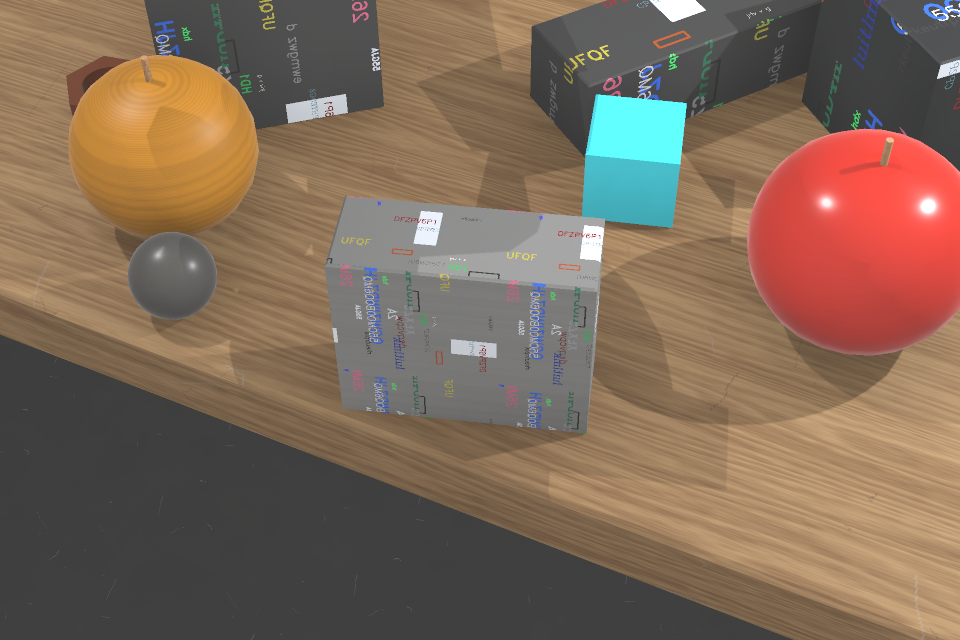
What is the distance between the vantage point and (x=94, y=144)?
1.680ft

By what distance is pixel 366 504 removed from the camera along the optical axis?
1273 millimetres

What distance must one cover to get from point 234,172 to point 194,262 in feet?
0.13

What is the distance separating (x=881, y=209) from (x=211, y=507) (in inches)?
35.80

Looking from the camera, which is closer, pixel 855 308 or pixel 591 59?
pixel 855 308

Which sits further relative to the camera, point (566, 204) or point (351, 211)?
point (566, 204)

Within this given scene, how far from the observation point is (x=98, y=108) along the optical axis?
515 millimetres

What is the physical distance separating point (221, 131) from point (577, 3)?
0.669 feet

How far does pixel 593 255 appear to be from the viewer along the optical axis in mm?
447

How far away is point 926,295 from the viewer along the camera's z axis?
1.532 ft

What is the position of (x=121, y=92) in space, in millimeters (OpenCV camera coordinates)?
(-127, -80, 515)

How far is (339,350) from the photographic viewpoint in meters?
0.47

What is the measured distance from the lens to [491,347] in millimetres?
463

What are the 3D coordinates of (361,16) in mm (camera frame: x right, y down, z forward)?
(-46, -118, 568)

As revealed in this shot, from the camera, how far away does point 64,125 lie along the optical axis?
59.9 cm

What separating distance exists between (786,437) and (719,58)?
0.562 ft

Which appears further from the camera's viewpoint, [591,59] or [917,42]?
[591,59]
